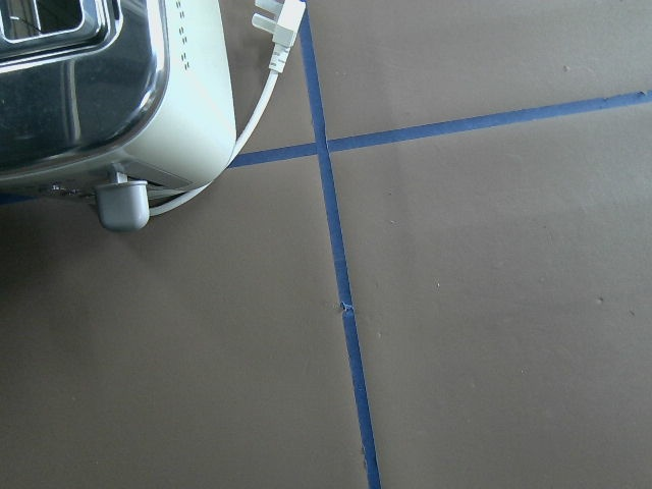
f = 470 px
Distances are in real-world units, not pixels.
est. distance pixel (52, 220) to pixel (161, 136) - 0.212m
pixel (604, 416) to pixel (448, 122) dist - 0.270m
distance from pixel (450, 131) to pixel (101, 444) - 0.382m
pixel (52, 220) depth (from camera) - 0.387m
pixel (448, 122) distance to camera - 0.383m
